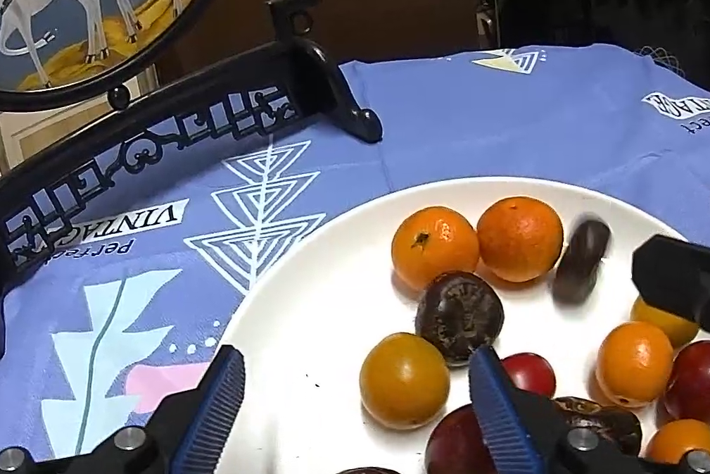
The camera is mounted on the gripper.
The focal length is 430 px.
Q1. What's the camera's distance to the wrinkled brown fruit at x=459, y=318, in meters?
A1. I'd say 0.175 meters.

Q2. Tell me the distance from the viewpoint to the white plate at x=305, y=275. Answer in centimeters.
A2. About 21.8 centimeters from the camera.

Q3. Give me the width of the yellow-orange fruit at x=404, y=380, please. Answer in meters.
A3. Best guess: 0.035 meters.

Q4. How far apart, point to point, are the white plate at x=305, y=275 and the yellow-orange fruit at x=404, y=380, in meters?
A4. Roughly 0.086 meters.

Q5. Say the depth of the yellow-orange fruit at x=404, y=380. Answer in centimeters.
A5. Roughly 15.2 centimeters from the viewpoint.

